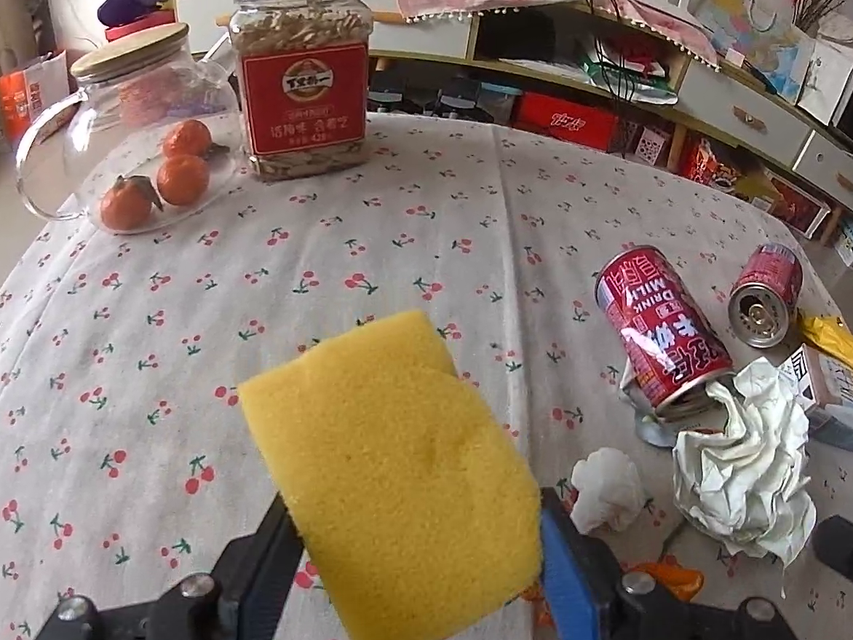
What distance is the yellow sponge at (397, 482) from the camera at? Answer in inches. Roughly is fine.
~4 inches
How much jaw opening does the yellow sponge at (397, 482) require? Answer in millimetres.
~57 millimetres
